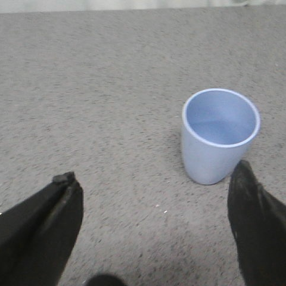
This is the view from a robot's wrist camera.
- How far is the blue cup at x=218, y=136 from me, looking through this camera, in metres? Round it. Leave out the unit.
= 0.36
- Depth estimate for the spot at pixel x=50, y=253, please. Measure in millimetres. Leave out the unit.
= 90
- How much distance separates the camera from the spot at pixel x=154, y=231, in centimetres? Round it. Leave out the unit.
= 33
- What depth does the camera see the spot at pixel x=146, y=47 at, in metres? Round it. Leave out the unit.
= 0.53
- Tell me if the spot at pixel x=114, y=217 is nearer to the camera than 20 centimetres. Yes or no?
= no
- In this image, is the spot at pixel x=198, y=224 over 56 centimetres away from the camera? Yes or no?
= no
